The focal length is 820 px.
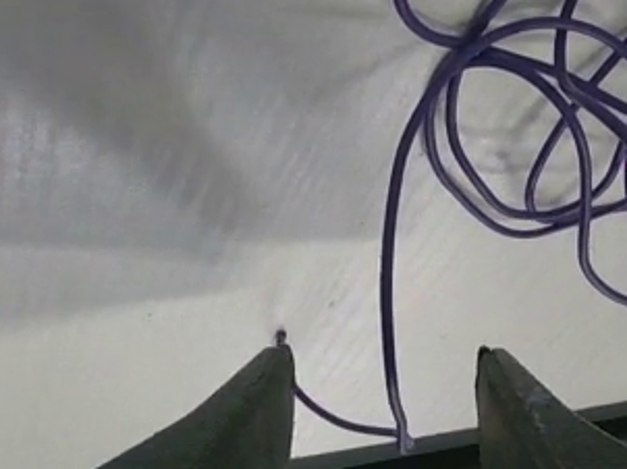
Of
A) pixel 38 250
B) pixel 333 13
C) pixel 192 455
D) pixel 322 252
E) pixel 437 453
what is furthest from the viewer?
pixel 437 453

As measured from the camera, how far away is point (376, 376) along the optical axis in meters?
0.216

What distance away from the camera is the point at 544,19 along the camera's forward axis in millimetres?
124

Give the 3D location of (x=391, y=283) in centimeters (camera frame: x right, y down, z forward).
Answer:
(1.6, 1.0, 16.6)

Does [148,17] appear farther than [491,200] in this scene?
No

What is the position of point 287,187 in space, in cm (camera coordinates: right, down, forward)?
(-0.4, -0.8, 14.1)

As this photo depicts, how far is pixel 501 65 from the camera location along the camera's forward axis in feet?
0.421

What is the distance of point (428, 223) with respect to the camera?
0.538 ft

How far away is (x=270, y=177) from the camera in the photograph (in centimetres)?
13.8

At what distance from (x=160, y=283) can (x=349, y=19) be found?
0.207 feet

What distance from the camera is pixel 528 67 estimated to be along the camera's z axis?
0.129 metres

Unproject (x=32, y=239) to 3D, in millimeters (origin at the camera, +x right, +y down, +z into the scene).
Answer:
(-44, 1, 132)

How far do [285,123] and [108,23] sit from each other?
0.108ft

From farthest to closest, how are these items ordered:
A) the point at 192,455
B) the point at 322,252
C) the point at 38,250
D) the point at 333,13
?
the point at 322,252
the point at 38,250
the point at 333,13
the point at 192,455

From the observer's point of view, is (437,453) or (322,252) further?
(437,453)

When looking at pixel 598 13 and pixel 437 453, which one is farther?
pixel 437 453

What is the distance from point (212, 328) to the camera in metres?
0.170

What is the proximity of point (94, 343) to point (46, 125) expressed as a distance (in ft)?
0.195

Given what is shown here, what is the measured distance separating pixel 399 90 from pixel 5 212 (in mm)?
63

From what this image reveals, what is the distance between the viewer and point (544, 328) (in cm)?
22.7

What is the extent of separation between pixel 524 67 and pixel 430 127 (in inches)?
0.74

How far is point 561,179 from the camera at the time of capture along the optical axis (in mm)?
166
